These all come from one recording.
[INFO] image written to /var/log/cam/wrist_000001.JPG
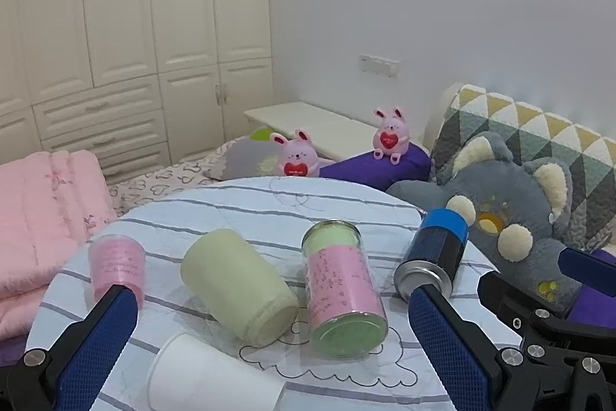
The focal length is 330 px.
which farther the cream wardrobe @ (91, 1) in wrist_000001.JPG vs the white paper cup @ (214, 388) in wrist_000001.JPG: The cream wardrobe.
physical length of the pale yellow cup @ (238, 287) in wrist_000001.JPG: 12.0 cm.
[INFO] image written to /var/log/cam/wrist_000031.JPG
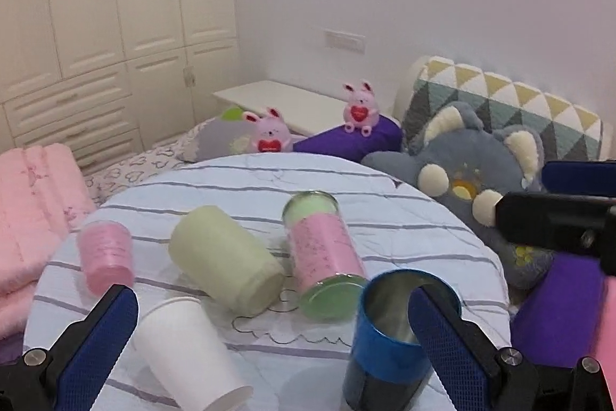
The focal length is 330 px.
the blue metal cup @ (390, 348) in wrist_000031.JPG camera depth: 15.8 cm.
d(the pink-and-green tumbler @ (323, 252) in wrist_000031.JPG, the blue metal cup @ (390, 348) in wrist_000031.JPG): 13.0 cm.
